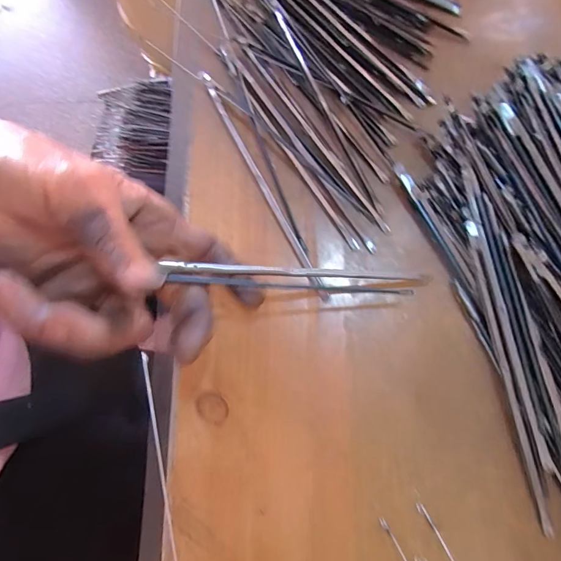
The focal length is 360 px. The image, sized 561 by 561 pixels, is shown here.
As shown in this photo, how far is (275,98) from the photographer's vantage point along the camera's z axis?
0.261 m

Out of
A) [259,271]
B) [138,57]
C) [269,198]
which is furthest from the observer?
[138,57]

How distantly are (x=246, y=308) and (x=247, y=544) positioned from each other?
5.22 inches

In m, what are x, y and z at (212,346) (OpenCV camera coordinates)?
(-0.043, 0.042, 0.230)

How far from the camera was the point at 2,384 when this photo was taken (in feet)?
0.876

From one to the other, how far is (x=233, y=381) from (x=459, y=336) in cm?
14.4

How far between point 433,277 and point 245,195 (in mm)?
138

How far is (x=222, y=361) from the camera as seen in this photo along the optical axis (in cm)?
22.8

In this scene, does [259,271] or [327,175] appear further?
[327,175]

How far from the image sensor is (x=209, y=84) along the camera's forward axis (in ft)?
0.866

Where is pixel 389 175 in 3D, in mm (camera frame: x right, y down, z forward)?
(78, -75, 250)

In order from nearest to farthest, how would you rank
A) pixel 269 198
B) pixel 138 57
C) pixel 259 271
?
pixel 259 271, pixel 269 198, pixel 138 57

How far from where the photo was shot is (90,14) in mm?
1087

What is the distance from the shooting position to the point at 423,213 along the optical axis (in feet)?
0.785

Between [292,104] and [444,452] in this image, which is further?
[292,104]

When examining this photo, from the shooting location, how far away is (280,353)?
0.748 feet

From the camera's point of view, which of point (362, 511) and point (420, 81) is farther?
point (420, 81)

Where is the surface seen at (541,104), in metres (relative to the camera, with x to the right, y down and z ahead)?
(0.155, -0.105, 0.205)

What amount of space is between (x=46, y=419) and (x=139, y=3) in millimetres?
765

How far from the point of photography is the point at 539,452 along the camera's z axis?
0.671 ft

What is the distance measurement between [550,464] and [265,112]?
289 millimetres

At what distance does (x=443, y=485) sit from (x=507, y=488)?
0.122ft

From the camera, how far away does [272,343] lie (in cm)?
23.0
